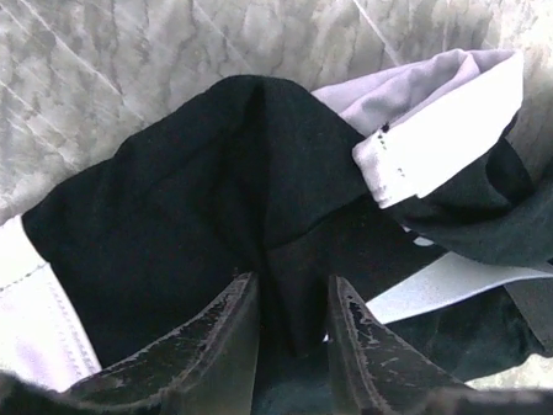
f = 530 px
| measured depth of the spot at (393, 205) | 13.9 cm |
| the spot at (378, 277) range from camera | 16.2 cm |
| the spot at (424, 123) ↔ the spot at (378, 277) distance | 5.1 cm |
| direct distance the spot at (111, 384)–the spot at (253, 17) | 12.0 cm |
